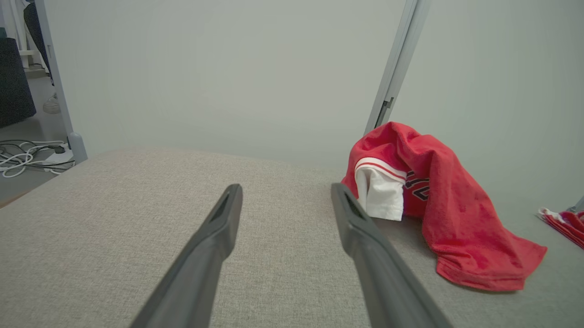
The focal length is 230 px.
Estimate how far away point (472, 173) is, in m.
0.835
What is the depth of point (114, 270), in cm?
20.4
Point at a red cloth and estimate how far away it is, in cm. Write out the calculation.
Pixel: (489, 258)
Edge pixels: (364, 136), (523, 284)
Span in the image = √((523 - 364)² + (284 - 136)²) = 217 px
Real span ≈ 25.1 cm
Depth = focal length · real span / span in the image = 230 · 25.1 / 217 = 26.6 cm
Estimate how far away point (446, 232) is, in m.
0.257
